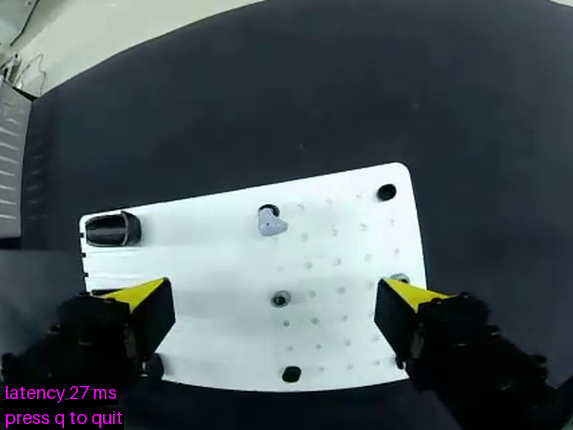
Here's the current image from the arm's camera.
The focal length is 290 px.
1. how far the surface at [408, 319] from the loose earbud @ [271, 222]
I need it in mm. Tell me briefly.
Approximately 99 mm.
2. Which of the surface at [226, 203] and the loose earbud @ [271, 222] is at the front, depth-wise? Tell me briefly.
Should be the loose earbud @ [271, 222].
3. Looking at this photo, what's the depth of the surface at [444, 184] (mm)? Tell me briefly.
Around 182 mm.
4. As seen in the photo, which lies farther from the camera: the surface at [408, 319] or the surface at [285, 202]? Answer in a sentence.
The surface at [285, 202] is further.
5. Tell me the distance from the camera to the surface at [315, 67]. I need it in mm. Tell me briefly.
Looks like 205 mm.
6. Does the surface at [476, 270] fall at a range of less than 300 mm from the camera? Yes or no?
Yes
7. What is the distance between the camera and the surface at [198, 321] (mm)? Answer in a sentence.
It's roughly 205 mm from the lens.
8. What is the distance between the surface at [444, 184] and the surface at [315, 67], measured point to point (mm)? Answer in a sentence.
It comes to 135 mm.
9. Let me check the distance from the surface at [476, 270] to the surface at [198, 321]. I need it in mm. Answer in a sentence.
My estimate is 214 mm.
